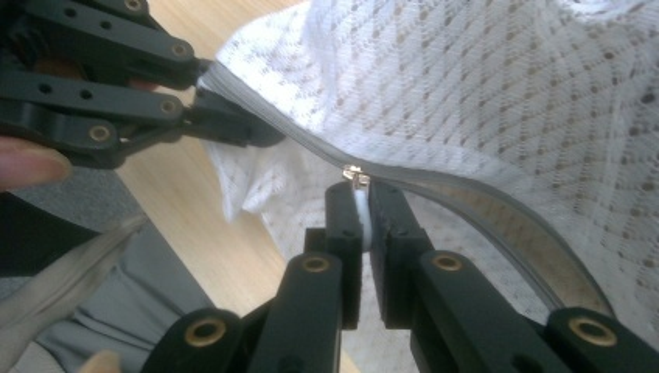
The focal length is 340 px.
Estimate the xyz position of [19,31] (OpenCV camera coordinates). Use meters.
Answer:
(-0.099, -0.049, 0.108)

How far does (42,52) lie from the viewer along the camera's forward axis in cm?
11.7

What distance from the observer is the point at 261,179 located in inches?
6.69

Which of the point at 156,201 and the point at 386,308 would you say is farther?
the point at 156,201

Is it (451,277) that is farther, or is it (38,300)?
(38,300)

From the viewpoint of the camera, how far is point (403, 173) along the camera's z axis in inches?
5.88

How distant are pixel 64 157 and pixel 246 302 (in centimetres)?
10.9

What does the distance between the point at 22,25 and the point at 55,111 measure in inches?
1.35

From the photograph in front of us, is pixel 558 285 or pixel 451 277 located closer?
pixel 451 277

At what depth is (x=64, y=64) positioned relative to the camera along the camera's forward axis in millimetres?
123

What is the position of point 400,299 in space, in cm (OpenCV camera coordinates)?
(1.6, 2.5, 7.4)

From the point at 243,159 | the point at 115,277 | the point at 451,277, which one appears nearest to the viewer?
the point at 451,277

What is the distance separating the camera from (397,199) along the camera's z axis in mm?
88

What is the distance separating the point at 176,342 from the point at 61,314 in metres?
0.310

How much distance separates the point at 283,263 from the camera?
17.8cm

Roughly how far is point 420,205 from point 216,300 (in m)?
0.119

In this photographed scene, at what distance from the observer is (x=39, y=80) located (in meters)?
0.102

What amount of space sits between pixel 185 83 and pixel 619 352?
154 millimetres

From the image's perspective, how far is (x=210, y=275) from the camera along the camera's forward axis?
0.613 feet

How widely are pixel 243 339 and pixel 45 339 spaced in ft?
0.906

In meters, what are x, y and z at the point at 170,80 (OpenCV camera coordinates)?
(-0.065, -0.044, 0.138)

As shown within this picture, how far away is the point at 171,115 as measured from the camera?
119mm

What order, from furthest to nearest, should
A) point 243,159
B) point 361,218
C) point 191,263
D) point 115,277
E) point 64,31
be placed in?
point 115,277, point 191,263, point 243,159, point 64,31, point 361,218
